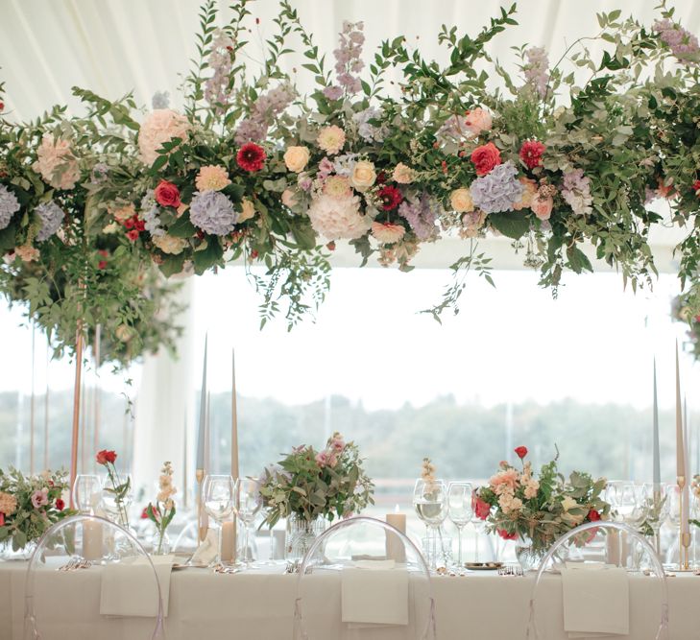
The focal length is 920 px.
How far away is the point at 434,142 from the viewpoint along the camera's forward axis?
2602 mm

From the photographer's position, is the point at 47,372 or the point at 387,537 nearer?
the point at 387,537

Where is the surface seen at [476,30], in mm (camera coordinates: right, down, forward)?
(690, -1579, 4984)

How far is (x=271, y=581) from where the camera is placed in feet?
8.54

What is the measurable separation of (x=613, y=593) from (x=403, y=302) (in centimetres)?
701

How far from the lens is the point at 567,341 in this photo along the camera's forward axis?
9172 mm

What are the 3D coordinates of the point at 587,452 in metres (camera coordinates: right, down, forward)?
(3.23, 1.81, 12.47)

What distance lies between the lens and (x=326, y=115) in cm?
262

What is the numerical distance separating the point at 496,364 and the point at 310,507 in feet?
21.9

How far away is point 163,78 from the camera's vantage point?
18.1 ft

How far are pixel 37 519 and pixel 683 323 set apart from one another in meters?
4.52

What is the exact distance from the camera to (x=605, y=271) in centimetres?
865

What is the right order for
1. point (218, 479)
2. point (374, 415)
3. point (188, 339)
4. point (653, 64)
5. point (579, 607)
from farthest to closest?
point (374, 415)
point (188, 339)
point (653, 64)
point (218, 479)
point (579, 607)

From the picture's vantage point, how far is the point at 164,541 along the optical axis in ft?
9.95

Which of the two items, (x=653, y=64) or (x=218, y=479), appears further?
(x=653, y=64)

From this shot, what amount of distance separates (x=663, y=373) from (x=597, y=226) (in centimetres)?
633

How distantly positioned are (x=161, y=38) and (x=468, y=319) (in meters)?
4.85

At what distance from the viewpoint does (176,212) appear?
104 inches

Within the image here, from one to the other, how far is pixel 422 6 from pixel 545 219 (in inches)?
104

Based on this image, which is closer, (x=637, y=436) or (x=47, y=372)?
(x=47, y=372)

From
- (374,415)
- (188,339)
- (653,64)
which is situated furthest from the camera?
(374,415)

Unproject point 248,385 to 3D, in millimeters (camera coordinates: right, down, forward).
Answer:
(-1058, 679, 9516)

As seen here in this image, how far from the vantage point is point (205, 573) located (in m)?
2.64
